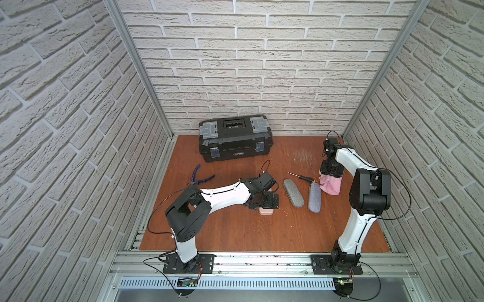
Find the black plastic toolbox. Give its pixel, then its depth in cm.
(234, 138), 97.4 cm
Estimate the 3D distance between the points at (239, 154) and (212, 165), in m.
0.17
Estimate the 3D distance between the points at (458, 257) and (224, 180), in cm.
93.9
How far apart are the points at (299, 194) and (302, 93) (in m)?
0.56
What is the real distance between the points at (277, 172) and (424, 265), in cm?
69.6
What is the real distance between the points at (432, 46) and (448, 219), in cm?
61.8
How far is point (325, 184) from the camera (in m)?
0.97
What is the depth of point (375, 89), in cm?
96.3
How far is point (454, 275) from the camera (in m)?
0.60
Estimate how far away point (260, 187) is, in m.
0.69
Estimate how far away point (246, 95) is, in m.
1.04
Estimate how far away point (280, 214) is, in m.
0.90
